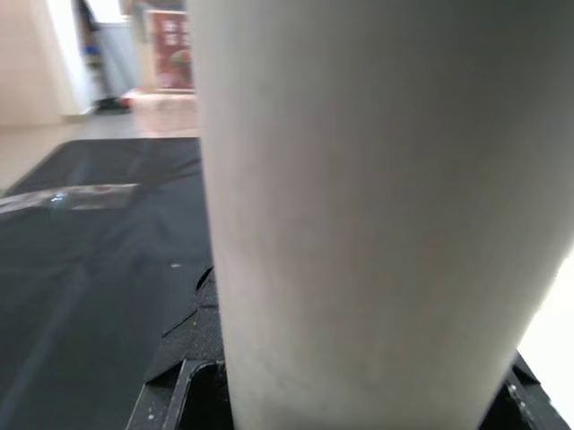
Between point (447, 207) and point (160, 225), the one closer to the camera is point (447, 207).
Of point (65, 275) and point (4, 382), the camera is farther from point (65, 275).
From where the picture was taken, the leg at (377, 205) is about 4.3cm away.
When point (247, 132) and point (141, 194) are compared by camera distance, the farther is point (141, 194).
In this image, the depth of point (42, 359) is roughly 24.5cm.
